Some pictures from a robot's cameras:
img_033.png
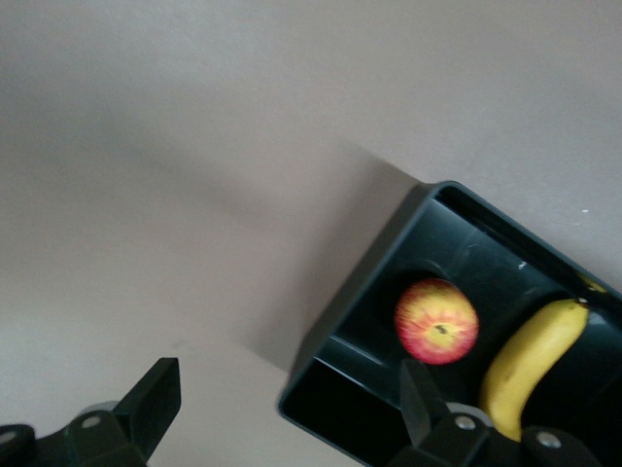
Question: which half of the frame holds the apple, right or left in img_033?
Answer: right

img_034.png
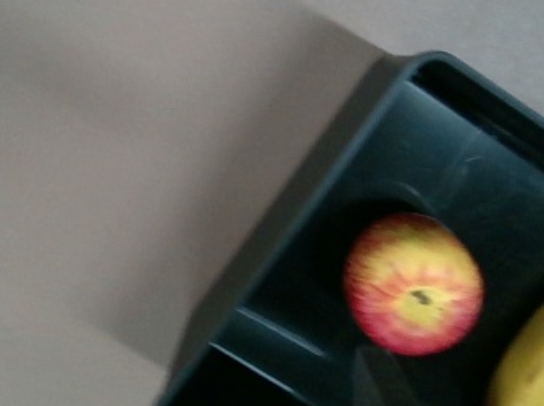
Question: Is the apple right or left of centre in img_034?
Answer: right

